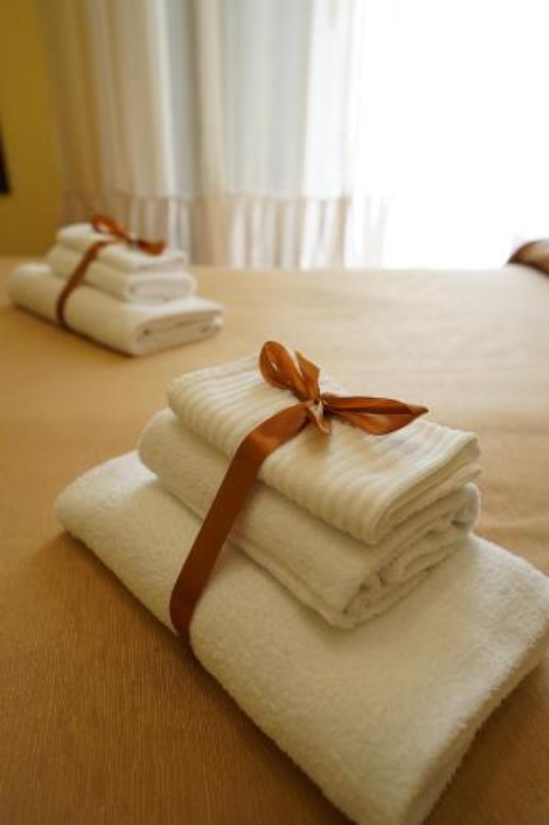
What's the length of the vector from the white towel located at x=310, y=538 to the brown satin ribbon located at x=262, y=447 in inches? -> Around 2.7 inches, point to point.
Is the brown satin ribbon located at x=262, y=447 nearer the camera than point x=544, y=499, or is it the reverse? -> The brown satin ribbon located at x=262, y=447, by the look of it.
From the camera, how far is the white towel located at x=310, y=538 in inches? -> That's 18.1 inches.
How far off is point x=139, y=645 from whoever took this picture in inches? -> The depth is 20.1 inches.
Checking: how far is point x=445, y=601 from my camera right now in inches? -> Roughly 18.5 inches from the viewpoint.
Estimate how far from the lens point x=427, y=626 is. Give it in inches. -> Point x=427, y=626 sits about 17.9 inches away.
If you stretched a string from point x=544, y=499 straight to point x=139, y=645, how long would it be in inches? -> About 15.1 inches, straight-line.
